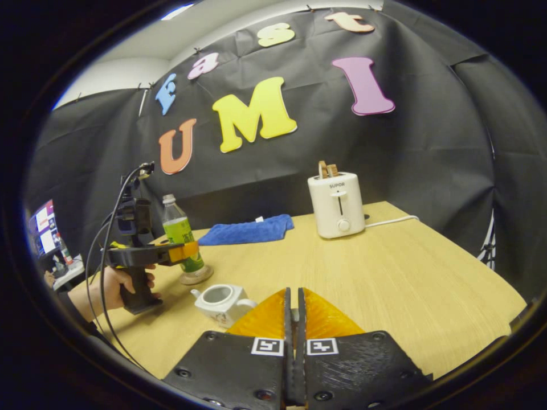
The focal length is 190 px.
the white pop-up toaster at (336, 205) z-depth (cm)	44
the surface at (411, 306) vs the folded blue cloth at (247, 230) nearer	surface at (411, 306)
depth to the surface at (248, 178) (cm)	81
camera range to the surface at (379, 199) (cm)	64
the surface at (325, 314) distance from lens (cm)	9
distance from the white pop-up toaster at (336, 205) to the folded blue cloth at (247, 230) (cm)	35
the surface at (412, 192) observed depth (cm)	58
